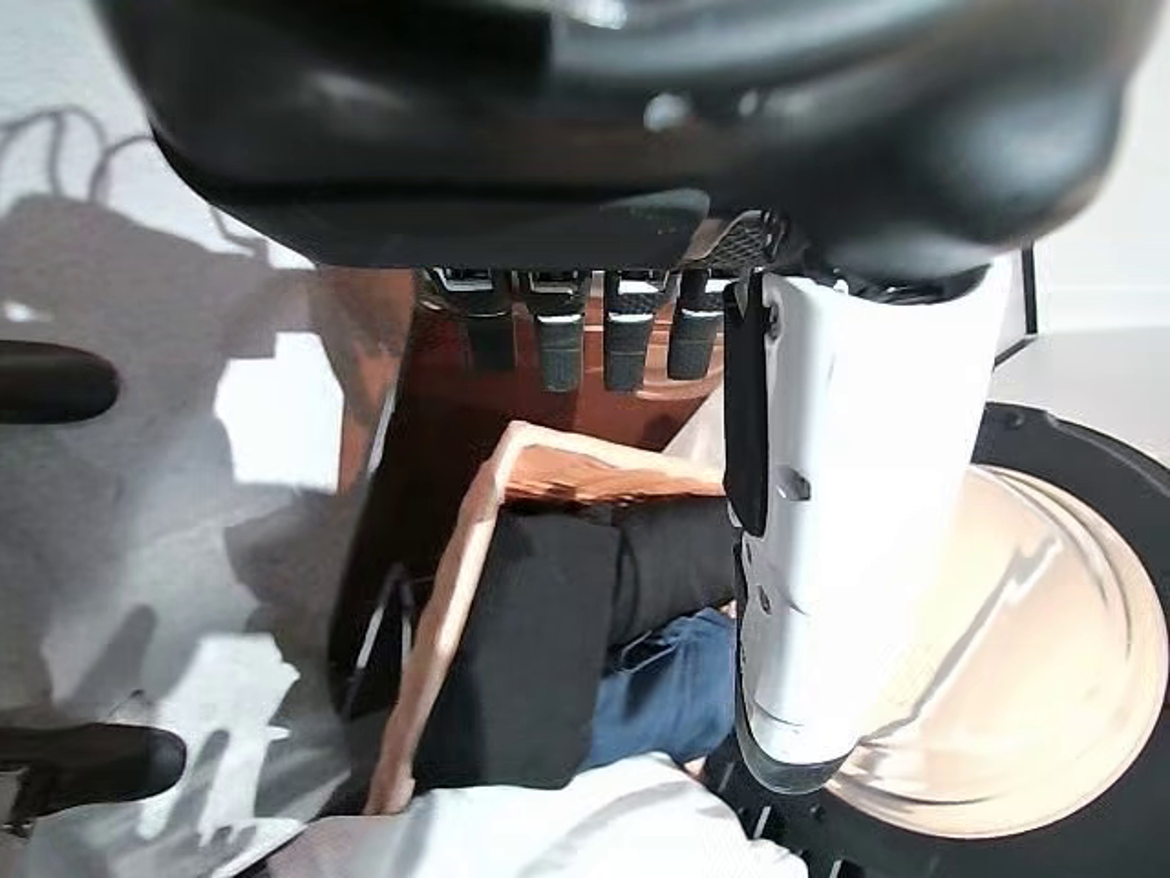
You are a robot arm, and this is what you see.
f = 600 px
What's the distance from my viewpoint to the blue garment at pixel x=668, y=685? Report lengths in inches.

It's about 14.1 in away.

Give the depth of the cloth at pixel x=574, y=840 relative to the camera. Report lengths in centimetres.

Estimated at 31.8 cm.

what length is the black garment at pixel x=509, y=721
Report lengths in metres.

Roughly 0.141 m at its longest.

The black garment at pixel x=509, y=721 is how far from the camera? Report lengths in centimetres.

30.7 cm.

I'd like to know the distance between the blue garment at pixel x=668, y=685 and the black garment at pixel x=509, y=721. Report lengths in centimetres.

They're about 10.1 cm apart.

